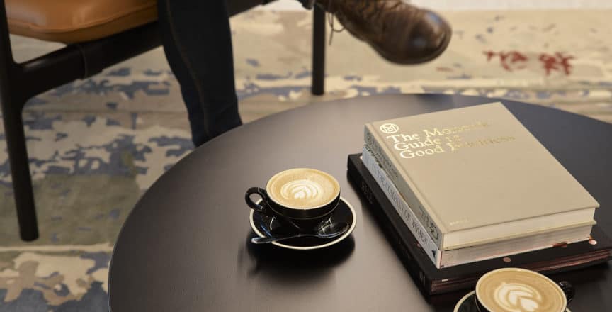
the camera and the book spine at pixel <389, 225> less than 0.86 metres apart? no
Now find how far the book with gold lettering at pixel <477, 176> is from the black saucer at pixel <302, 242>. about 0.2 metres
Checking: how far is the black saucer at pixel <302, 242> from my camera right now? about 1.4 metres
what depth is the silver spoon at about 1.4 metres
